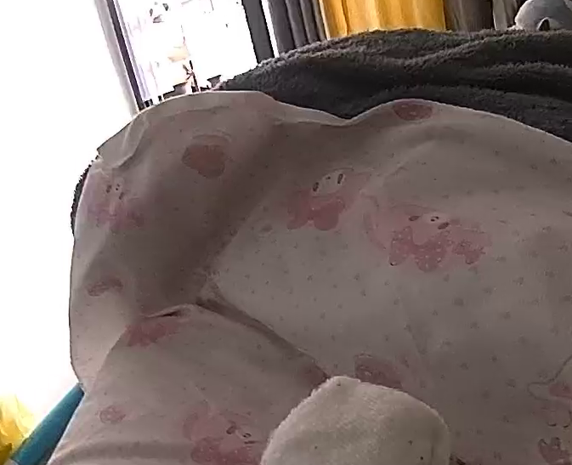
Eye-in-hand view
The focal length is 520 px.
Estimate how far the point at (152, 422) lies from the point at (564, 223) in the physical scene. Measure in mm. 242 millimetres or so.
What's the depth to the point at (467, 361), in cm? It's roughly 19.8 centimetres from the lens.
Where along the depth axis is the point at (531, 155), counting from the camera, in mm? Approximately 254 millimetres.
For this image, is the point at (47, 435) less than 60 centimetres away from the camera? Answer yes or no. no
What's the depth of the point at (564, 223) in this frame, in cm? The depth is 20.5 centimetres.
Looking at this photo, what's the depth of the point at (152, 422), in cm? About 28.1 centimetres.
